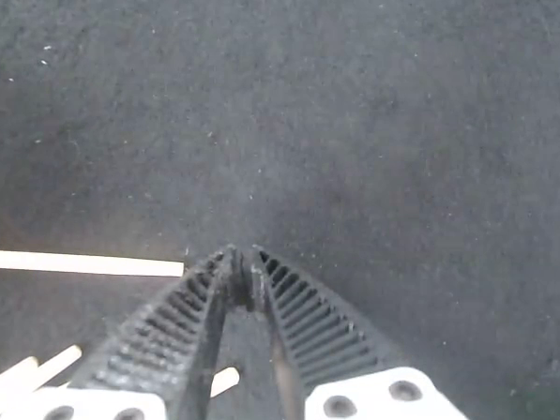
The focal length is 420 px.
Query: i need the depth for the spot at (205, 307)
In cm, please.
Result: 10.3
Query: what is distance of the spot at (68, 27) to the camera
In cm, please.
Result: 15.8
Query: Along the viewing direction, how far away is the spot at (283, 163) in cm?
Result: 15.3
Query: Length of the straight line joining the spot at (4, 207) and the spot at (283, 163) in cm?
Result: 10.3
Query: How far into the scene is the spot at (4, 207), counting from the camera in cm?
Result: 15.5
